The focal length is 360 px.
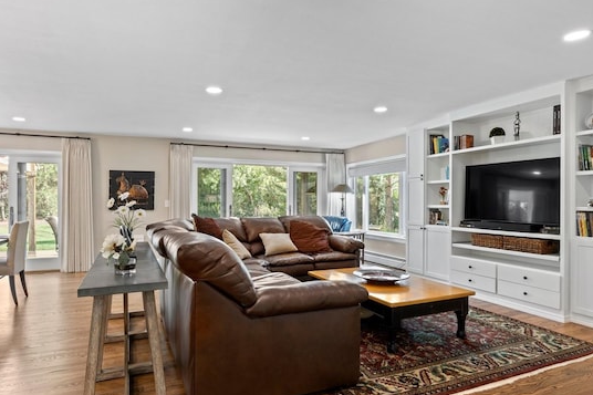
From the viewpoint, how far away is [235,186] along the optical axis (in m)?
7.06

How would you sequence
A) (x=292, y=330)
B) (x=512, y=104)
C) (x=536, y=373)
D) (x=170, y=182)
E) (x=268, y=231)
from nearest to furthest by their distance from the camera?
(x=292, y=330) < (x=536, y=373) < (x=512, y=104) < (x=268, y=231) < (x=170, y=182)

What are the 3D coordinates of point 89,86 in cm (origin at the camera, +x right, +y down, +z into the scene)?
(-206, -110, 355)

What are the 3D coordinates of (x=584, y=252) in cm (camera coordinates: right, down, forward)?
(268, 51, 344)

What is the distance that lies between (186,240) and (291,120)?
3.46 m

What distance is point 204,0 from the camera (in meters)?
2.05

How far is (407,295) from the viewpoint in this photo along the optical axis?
2.84 m

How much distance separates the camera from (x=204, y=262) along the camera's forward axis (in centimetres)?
181

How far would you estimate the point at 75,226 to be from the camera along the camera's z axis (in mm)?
5820

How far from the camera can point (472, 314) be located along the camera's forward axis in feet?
12.0

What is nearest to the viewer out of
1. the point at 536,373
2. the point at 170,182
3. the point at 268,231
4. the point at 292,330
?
the point at 292,330

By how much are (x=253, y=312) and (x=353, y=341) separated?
0.68 metres

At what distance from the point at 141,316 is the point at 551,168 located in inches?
172

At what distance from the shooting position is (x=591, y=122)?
138 inches

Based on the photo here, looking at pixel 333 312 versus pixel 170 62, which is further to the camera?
pixel 170 62

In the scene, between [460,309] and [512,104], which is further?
[512,104]

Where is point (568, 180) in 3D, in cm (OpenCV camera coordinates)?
(261, -16, 355)

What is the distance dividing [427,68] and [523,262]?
262 centimetres

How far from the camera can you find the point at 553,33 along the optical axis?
2.52 meters

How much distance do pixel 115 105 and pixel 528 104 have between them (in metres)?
4.67

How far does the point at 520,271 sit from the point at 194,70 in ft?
12.5

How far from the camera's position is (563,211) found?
3545 millimetres

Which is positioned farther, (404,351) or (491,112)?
(491,112)
